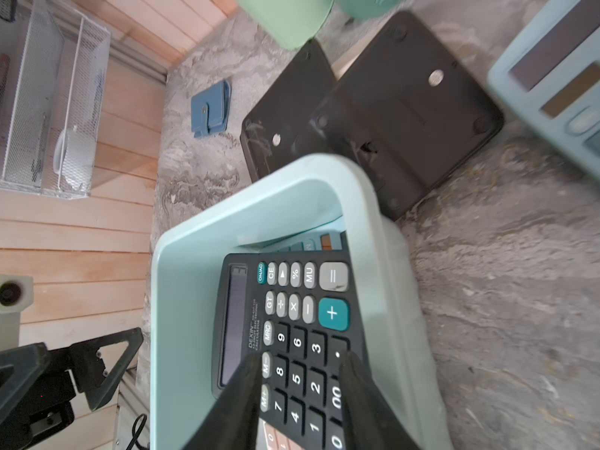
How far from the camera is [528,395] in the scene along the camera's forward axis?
174 millimetres

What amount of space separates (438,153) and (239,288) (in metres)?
0.199

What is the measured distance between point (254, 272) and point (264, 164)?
13.8 centimetres

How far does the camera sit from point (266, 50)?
1.296 feet

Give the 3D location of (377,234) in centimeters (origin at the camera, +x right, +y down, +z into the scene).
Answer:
(3.3, 0.4, 10.6)

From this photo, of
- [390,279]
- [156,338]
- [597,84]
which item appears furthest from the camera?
[156,338]

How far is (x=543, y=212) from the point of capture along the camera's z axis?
0.177m

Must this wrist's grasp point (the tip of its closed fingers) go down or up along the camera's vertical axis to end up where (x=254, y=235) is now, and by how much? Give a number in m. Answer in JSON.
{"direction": "up", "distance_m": 0.041}

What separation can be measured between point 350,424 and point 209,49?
2.042 ft

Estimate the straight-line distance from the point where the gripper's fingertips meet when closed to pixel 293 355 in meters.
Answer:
0.084

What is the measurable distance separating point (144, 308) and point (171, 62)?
581mm

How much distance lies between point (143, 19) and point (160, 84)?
158mm

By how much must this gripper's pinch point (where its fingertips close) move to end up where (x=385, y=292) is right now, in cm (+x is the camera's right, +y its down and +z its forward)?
(3.2, -2.4, 0.4)

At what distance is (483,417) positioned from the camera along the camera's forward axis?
0.188m

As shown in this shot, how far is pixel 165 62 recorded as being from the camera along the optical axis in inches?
25.88

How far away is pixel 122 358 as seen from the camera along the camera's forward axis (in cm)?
25.6

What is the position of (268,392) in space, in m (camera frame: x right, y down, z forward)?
(-0.022, 0.111, 0.181)

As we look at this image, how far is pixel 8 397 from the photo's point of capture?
0.524ft

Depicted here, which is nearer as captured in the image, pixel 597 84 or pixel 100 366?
pixel 597 84

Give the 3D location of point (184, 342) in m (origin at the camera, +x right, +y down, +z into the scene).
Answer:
(-0.112, 0.107, 0.247)

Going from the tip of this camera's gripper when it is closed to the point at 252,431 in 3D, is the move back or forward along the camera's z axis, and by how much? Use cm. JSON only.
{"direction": "back", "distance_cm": 1.8}

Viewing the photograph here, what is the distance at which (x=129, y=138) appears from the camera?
633 millimetres

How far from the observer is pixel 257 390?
8.5 centimetres

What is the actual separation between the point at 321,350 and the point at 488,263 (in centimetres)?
14.5

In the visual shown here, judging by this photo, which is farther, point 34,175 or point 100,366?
point 34,175

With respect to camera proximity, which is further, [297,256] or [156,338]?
[156,338]

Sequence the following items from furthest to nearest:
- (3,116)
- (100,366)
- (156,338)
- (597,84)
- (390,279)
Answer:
(3,116) → (100,366) → (156,338) → (597,84) → (390,279)
